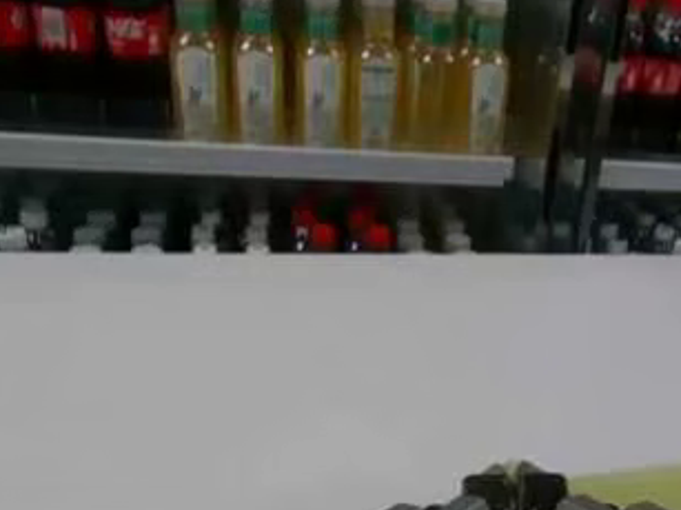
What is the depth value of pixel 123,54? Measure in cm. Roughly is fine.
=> About 91 centimeters.
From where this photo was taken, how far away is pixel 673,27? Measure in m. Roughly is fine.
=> Close to 0.95 meters.
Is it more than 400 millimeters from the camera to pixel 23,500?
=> no
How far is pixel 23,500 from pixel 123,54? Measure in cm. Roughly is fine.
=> It comes to 73 centimeters.
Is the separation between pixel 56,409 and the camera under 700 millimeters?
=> yes
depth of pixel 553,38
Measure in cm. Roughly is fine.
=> About 86 centimeters.
